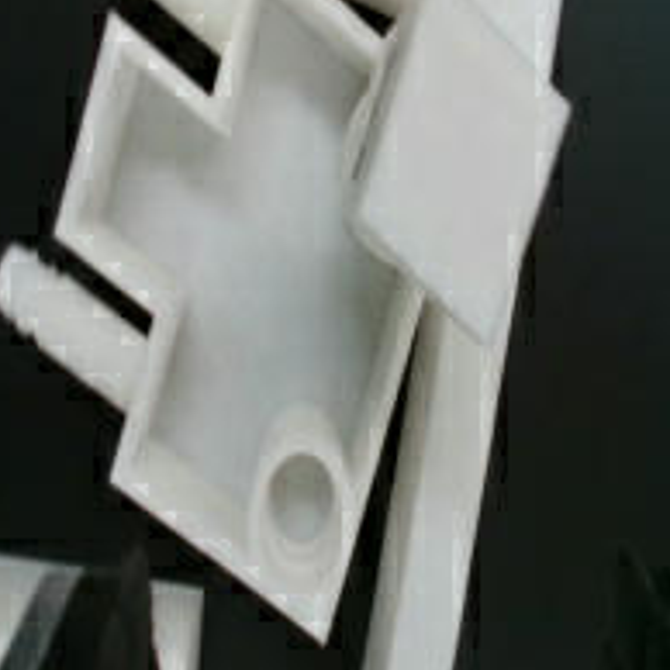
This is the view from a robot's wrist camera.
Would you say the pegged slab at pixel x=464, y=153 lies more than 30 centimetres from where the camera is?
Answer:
No.
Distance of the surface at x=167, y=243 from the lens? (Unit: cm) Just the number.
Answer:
18.5
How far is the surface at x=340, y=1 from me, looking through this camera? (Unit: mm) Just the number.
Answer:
175
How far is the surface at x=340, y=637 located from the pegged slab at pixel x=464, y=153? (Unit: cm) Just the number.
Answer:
13.1
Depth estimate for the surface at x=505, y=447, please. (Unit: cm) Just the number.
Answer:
20.1
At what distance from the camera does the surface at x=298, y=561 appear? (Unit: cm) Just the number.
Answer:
17.7
